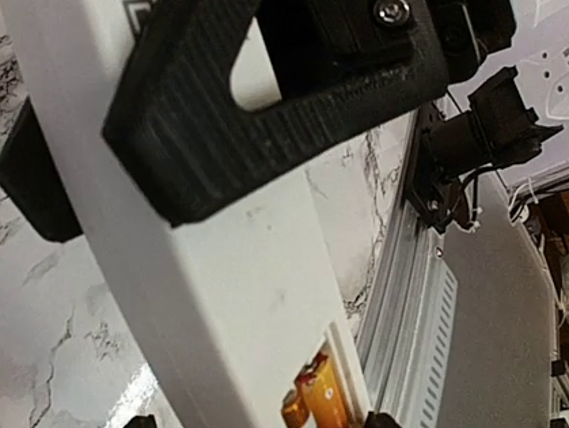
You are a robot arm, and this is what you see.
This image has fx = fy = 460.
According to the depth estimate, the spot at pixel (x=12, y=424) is 14.2 cm from the camera.
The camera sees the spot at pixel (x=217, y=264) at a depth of 6.3 cm.
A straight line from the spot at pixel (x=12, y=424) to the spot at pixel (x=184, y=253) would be 14.5 cm long.
